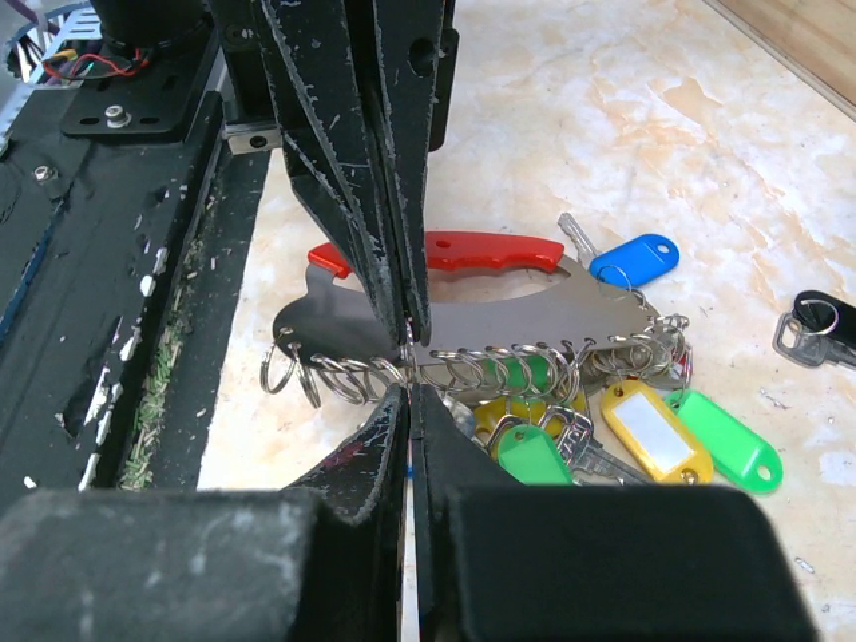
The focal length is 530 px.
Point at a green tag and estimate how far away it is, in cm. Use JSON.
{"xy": [746, 460], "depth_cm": 19.4}
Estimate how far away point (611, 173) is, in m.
0.277
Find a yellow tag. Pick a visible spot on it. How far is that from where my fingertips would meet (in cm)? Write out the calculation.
Where the fingertips would meet: pixel (414, 396), depth ≈ 14.9 cm
Yellow tag: pixel (664, 447), depth ≈ 19.4 cm
Forward = object depth - fingertip depth = 19.4 - 14.9 = 4.5 cm
Right of the fingertips ≈ 9.2 cm
Down from the fingertips ≈ 2.5 cm
Distance = √(forward² + right² + down²) = √(4.5² + 9.2² + 2.5²) = 10.5 cm
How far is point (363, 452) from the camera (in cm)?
9.4
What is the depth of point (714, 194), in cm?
26.7
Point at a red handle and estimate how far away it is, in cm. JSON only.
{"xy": [450, 250], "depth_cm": 23.9}
